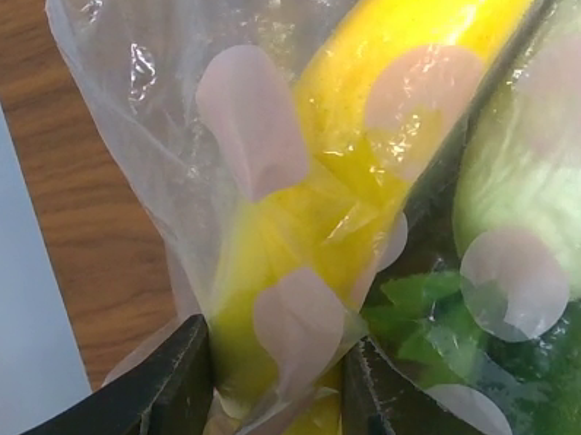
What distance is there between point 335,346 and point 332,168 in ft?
0.12

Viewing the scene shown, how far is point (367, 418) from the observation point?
3.46 inches

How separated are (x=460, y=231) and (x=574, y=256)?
0.03 metres

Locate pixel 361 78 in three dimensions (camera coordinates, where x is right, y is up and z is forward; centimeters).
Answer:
(1.4, 2.8, 11.5)

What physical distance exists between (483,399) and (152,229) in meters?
0.14

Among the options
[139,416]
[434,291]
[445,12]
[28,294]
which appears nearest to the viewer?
[139,416]

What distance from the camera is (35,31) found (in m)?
0.21

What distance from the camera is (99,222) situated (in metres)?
0.23

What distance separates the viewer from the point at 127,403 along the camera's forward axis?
88 mm

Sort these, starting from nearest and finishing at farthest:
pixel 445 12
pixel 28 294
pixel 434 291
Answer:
pixel 445 12
pixel 434 291
pixel 28 294

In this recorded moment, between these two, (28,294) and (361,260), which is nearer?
(361,260)

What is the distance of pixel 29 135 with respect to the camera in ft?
0.74

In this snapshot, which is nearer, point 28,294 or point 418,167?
point 418,167

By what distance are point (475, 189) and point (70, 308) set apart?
0.593 feet

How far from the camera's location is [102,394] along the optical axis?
9.3cm

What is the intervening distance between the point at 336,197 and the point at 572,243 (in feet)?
0.17

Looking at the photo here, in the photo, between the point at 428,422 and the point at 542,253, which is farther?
the point at 542,253

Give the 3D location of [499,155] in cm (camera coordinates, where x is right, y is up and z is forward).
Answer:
(4.7, 1.4, 12.7)

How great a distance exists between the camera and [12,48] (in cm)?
21.6

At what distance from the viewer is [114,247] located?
0.23m

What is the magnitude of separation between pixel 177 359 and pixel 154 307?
0.398 feet

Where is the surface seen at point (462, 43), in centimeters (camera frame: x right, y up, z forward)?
(3.4, 3.4, 11.2)

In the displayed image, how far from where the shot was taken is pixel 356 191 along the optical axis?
117 mm
